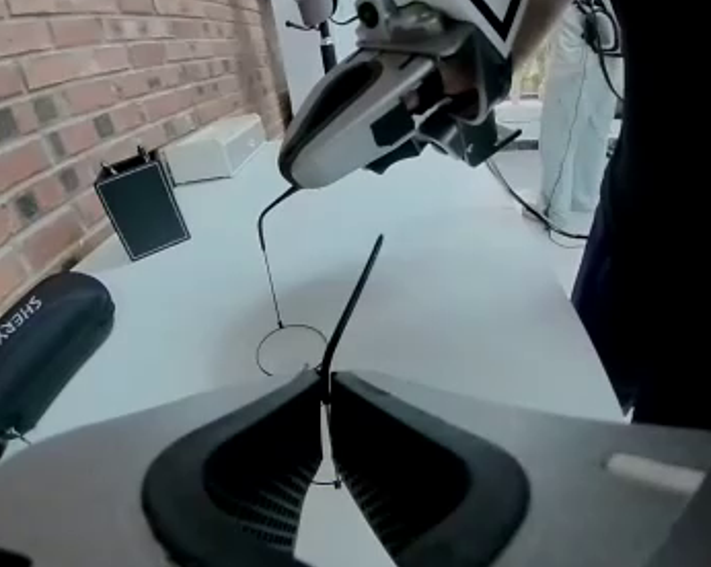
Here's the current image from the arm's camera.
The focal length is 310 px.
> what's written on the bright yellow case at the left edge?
the case is dark, not yellow; it reads "shery", partly cut off
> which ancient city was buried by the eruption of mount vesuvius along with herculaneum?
pompeii was buried by the eruption in 79 ad.
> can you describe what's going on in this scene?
a gripper is holding one arm of a thin pair of glasses over a white table, while another robot gripper is at the other arm. a dark bag-like item, a white box and a dark case sit along the left side, next to a brick wall. someone in dark clothing is partly visible on the right.
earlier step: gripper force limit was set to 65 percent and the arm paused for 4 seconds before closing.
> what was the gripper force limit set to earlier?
it was set to 65 percent.
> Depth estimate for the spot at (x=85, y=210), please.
roughly 38.6 cm
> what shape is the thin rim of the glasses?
it's round, like a thin circle.
